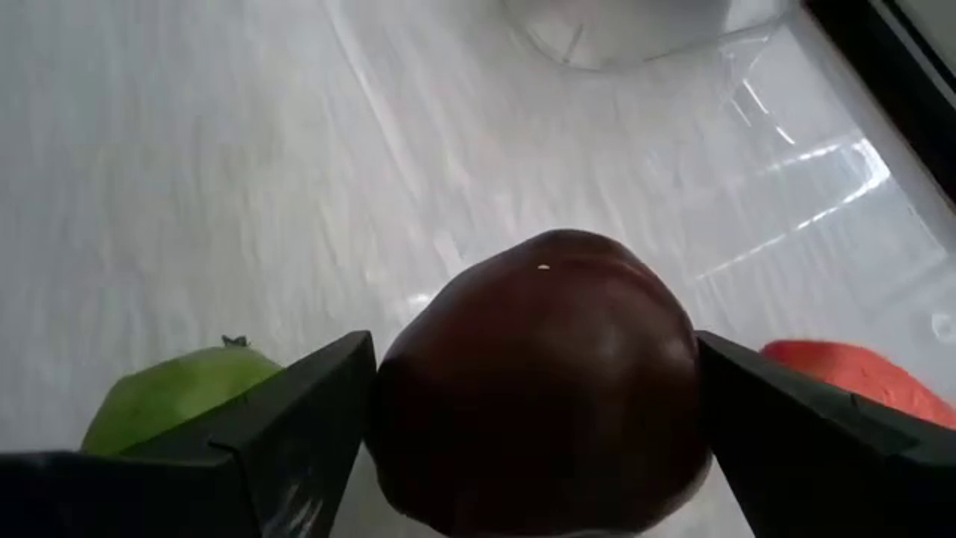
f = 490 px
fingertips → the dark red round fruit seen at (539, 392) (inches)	0.9
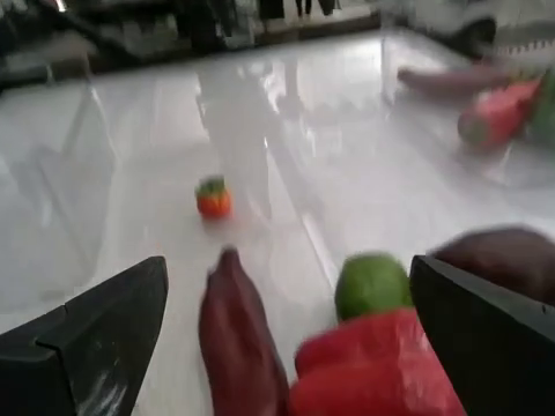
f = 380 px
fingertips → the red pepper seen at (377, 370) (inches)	3.1
